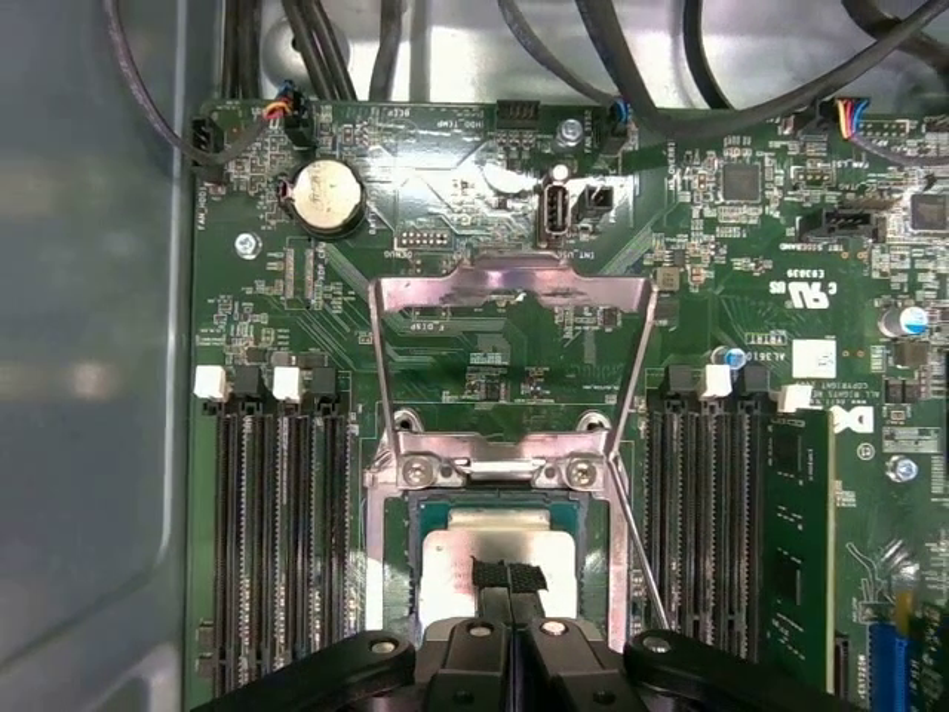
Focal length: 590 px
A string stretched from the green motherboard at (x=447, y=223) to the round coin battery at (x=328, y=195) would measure 35 mm.
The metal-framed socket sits 171 mm from the camera.
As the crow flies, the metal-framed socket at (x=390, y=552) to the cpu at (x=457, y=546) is 21 mm.
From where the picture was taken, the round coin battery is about 168 mm away.
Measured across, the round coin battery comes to 22 mm.
